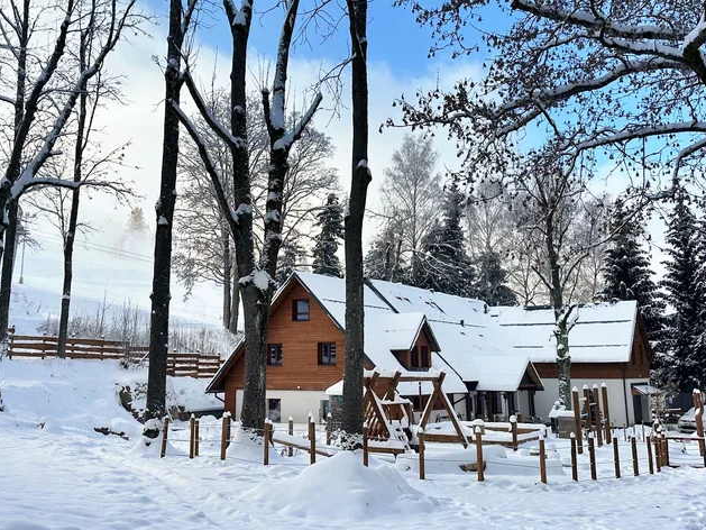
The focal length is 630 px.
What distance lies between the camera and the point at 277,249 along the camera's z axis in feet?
42.7

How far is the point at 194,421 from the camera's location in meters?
12.4

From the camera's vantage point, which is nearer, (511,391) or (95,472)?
(95,472)

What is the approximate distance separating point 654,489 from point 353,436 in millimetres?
6068

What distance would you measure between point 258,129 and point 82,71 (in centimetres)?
1495

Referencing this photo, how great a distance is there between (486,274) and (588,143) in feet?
135

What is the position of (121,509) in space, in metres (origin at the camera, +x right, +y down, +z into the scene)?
(-2.54, 2.68, 6.73)

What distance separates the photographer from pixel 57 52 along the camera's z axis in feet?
49.9

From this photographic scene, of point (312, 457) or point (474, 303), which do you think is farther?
point (474, 303)

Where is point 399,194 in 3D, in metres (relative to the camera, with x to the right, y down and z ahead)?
(2.81, -4.34, 39.12)

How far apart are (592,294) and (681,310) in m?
6.46

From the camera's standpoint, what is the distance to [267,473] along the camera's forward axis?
422 inches

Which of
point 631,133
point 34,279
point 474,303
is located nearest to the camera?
point 631,133

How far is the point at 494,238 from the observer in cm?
4563

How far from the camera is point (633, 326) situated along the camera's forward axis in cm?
3588

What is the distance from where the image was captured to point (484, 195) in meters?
8.51

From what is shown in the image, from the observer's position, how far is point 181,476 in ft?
32.7

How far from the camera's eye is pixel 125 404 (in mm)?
23539

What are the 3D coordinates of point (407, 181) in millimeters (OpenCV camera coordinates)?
(3345, -5146, 38910)

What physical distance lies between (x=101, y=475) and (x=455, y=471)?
25.3 ft

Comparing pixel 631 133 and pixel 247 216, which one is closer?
pixel 631 133

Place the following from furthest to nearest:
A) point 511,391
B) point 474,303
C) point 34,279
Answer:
point 34,279 → point 474,303 → point 511,391

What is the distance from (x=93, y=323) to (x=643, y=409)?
107ft
